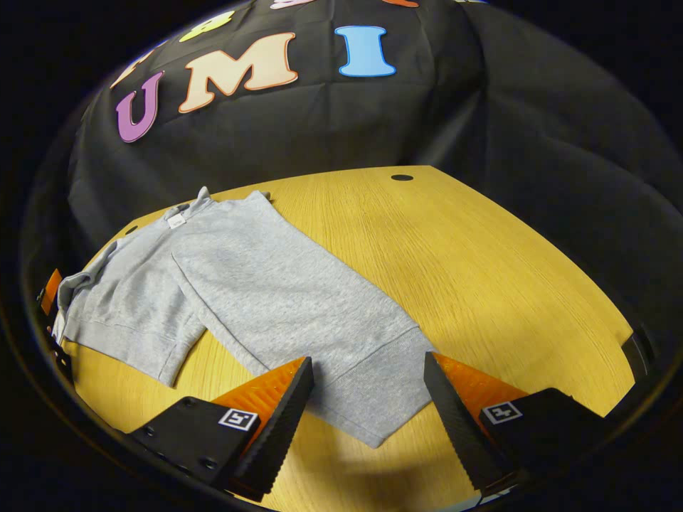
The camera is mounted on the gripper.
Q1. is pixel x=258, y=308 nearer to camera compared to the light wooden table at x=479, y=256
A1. Yes

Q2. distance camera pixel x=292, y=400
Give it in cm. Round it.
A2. 9 cm

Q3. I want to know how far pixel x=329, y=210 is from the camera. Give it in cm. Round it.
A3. 40 cm

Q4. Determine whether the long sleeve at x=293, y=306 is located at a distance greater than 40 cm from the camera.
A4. No

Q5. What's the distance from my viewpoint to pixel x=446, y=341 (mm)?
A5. 165 mm

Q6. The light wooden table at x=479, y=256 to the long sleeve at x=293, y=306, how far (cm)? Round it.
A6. 23 cm

